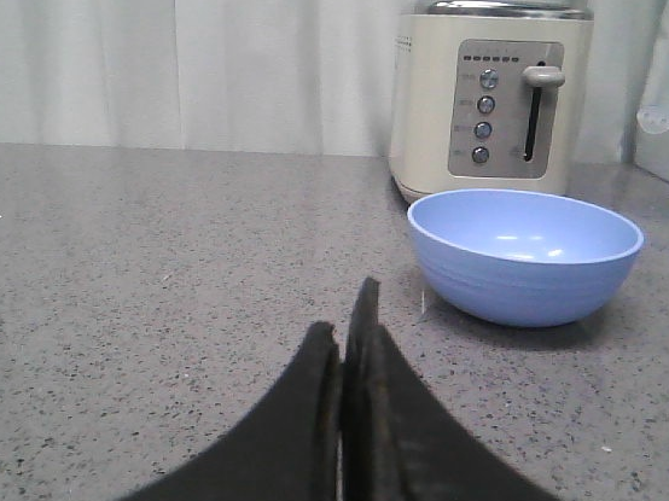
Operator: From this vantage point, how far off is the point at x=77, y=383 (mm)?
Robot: It's about 285 millimeters away.
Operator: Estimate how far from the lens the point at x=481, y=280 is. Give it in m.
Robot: 0.305 meters or so.
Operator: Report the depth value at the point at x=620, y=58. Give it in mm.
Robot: Estimated at 709 millimeters.
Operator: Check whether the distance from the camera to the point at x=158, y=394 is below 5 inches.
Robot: No.
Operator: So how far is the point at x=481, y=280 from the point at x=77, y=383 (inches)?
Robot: Around 8.0 inches.
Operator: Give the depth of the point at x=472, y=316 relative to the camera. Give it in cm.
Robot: It's about 35.3 centimeters away.
